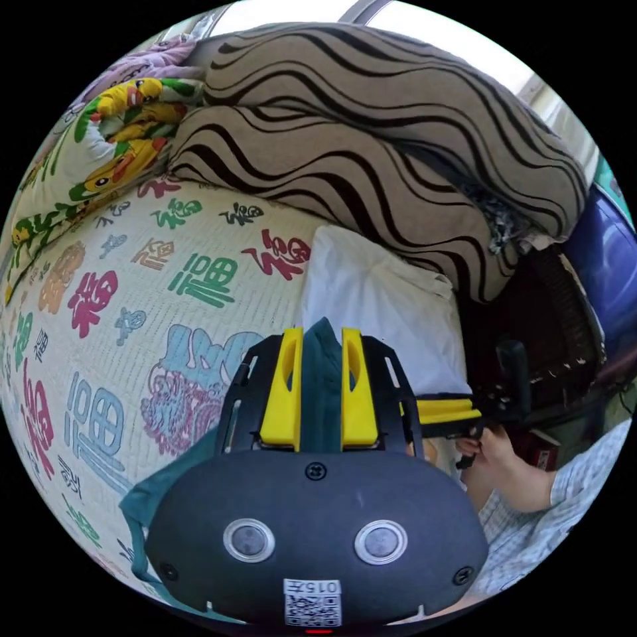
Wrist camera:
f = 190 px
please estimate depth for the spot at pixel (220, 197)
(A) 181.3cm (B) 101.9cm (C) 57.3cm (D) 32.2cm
(D)
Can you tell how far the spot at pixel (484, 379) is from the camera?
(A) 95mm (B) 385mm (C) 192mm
(B)
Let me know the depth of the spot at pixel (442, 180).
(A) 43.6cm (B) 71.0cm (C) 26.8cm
(C)
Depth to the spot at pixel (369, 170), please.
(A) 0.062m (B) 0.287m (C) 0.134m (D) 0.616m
(B)
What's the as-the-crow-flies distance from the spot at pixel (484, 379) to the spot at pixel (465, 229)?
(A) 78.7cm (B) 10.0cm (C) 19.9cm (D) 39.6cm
(D)
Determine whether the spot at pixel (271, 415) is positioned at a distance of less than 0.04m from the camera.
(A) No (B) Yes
(A)
